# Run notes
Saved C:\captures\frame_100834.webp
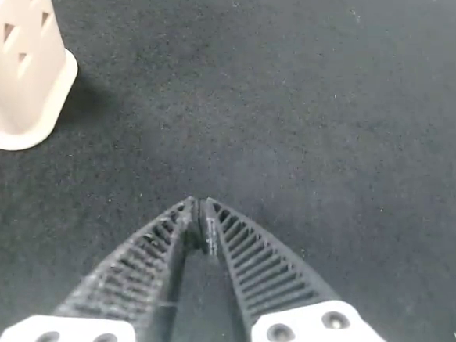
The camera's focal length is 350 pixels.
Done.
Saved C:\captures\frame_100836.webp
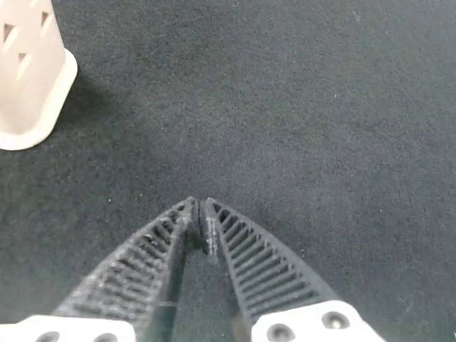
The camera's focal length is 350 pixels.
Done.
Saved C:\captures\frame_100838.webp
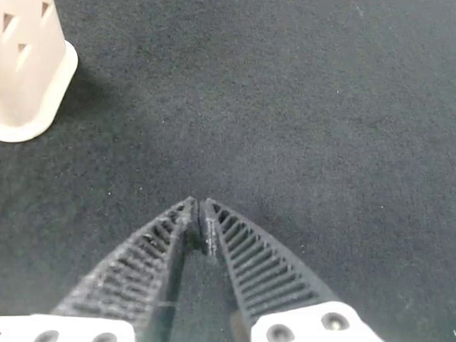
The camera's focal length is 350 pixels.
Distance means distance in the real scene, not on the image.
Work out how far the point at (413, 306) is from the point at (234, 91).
151 mm
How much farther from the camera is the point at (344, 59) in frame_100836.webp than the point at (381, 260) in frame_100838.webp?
62 mm
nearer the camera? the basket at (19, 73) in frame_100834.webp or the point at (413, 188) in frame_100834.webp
the basket at (19, 73) in frame_100834.webp
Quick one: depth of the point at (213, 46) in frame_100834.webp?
237 mm
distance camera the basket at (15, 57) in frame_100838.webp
156 mm
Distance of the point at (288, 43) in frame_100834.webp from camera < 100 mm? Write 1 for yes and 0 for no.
0
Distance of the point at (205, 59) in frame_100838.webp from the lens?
226 mm
